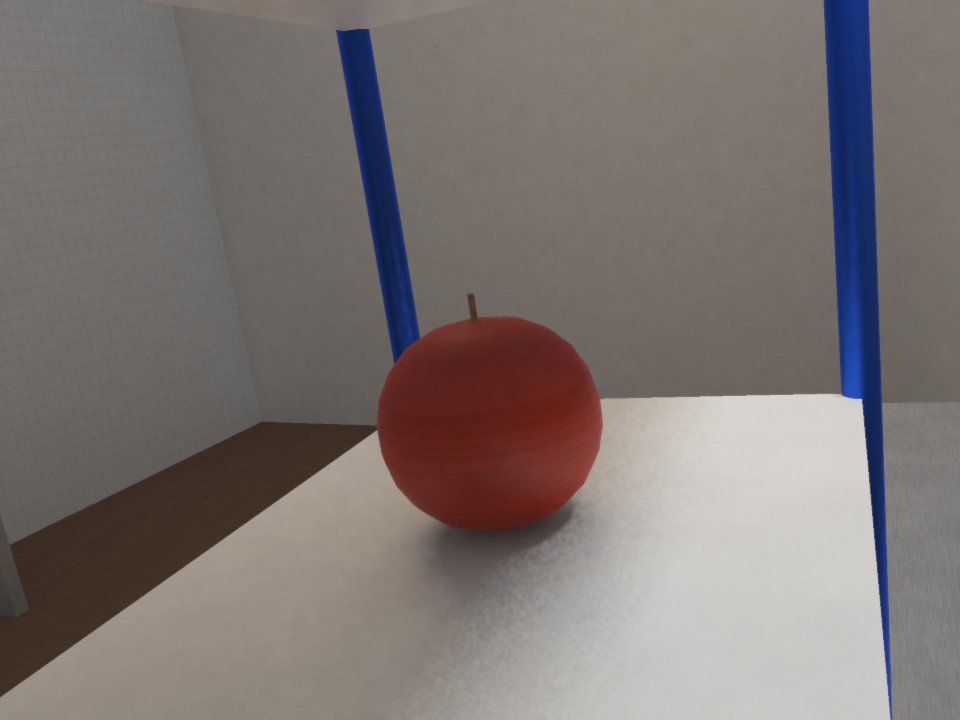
[request] Estimate the camera's range to point <20, 271>. Give it in centimetres.
[reply] Approx. 334.5 cm
[request] Quick one: point <461, 702> nearer the lens than point <464, 329>?
[reply] Yes
[request] From this vantage point, how far off is point <649, 635>? Give it in centimetres.
[reply] Approx. 23.2 cm
[request] how far away is point <899, 586> from point <884, 573>
Give it in centimetres.
[reply] Approx. 26.3 cm
